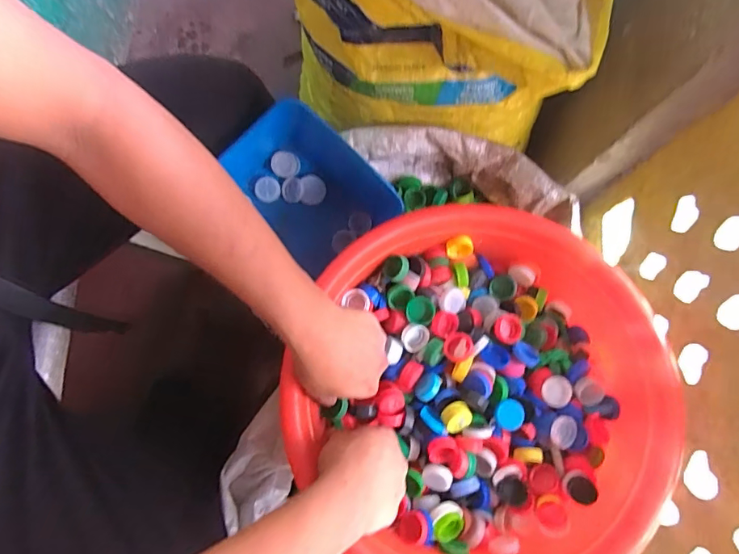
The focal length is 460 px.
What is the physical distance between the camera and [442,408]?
1.654ft

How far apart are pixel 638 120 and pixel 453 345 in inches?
14.76

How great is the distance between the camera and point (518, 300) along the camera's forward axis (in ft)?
1.80

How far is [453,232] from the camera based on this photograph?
51.7cm

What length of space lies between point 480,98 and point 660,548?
1.854 feet

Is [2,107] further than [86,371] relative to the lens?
No

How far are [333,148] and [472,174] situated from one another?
0.637 ft

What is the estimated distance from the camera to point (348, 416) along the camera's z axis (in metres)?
0.50

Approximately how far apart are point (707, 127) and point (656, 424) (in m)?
0.34

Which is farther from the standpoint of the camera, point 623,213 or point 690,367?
point 623,213

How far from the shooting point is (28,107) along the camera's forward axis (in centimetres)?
26.1

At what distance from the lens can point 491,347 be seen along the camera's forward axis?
534 mm

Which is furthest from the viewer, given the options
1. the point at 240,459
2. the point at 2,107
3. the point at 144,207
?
the point at 240,459

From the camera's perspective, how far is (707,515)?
0.45m

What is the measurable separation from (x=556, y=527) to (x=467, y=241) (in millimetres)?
315

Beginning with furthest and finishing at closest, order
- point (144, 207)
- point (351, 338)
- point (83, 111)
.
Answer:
point (351, 338), point (144, 207), point (83, 111)

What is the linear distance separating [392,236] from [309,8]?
0.900 ft

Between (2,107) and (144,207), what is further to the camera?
(144,207)

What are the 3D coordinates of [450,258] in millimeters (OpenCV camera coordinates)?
(97, -23, 547)

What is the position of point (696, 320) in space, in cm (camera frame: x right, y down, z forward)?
(36.9, 4.9, 51.1)

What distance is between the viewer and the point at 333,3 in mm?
453

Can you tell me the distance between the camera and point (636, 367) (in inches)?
20.07

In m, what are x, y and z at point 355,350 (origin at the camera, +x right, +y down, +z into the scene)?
(-0.013, 0.068, 0.424)
